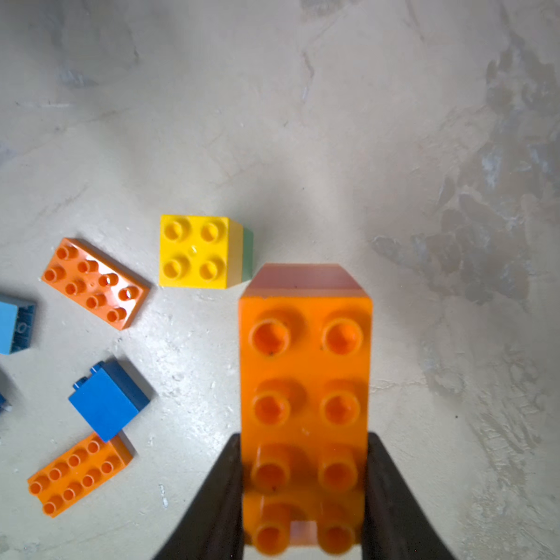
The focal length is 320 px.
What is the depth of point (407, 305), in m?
0.229
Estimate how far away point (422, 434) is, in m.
0.234
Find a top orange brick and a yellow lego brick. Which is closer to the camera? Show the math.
Top orange brick: at (107, 290), depth ≈ 21.6 cm
Yellow lego brick: at (200, 246), depth ≈ 14.8 cm
Depths: 14.8 < 21.6
Closer: yellow lego brick
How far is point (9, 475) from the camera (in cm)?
23.0
